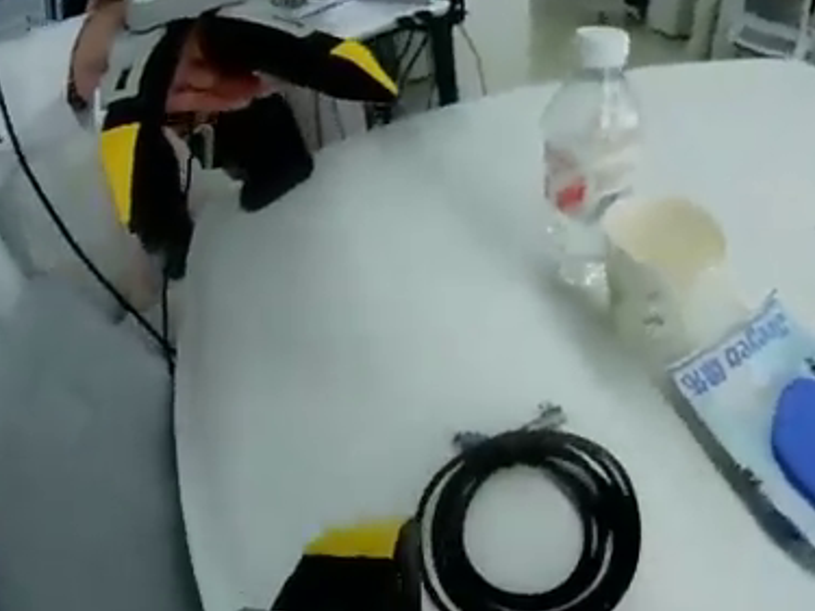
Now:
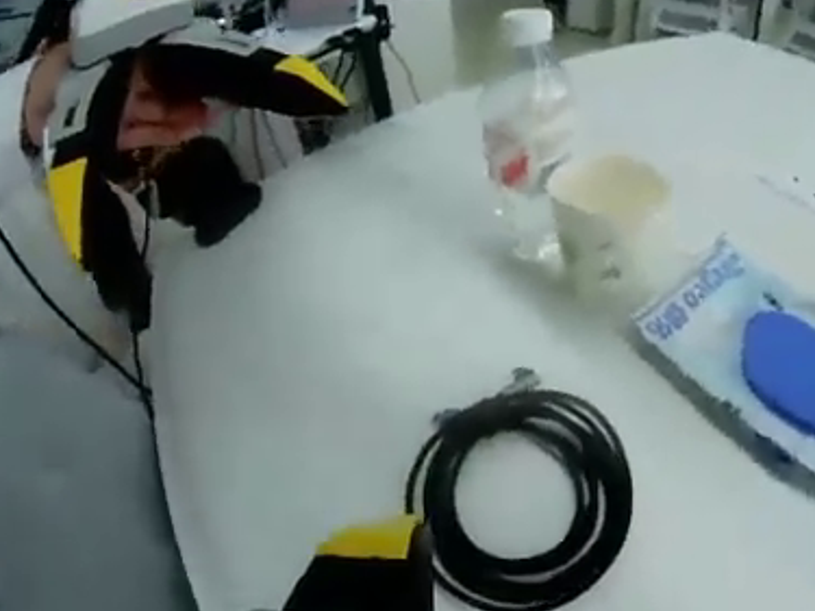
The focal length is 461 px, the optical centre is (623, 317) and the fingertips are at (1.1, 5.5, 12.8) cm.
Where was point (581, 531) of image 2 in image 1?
[585, 574]
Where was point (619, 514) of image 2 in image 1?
[625, 563]
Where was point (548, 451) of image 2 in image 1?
[564, 491]
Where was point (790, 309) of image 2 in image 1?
out of view
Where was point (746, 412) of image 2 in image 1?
[766, 484]
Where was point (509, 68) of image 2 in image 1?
[582, 75]
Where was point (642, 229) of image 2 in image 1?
[694, 282]
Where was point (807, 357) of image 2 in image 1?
out of view
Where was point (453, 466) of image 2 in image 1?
[467, 492]
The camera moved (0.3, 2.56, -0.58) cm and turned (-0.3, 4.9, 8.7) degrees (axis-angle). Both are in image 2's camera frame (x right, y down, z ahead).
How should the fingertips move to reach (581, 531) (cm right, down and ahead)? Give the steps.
In image 1: (585, 574)
Lens distortion: too large to triangulate
Depth by eye ≈ 19.7 cm
Right of the camera ≈ -2.0 cm
Down from the camera ≈ 9.9 cm
From the fingertips = (right, down, depth) - fingertips = (-2.0, 9.9, 19.7) - (1.1, 5.5, 12.8) = (-3.1, 4.4, 6.9) cm
Would the fingertips close on that exact spot? no
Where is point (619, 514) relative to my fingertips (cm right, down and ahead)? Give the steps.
In image 1: (625, 563)
Lens distortion: too large to triangulate
Depth by eye ≈ 19.8 cm
Right of the camera ≈ -0.2 cm
Down from the camera ≈ 9.1 cm
From the fingertips = (right, down, depth) - fingertips = (-0.2, 9.1, 19.8) - (1.1, 5.5, 12.8) = (-1.3, 3.6, 7.0) cm
Would the fingertips close on that exact spot? no
